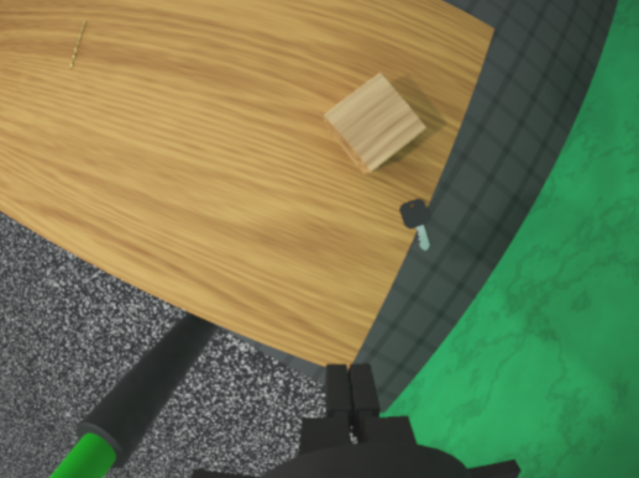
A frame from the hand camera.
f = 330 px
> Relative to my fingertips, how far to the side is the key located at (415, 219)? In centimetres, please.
It comes to 7.1 cm right.
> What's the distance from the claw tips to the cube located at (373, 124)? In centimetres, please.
About 17.0 cm from the cube located at (373, 124).
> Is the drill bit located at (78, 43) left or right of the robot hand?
The drill bit located at (78, 43)? left.
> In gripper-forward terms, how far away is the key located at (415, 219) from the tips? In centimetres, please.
Around 16.3 cm forward.
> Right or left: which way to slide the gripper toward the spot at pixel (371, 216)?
The answer is right.
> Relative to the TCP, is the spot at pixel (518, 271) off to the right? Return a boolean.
true
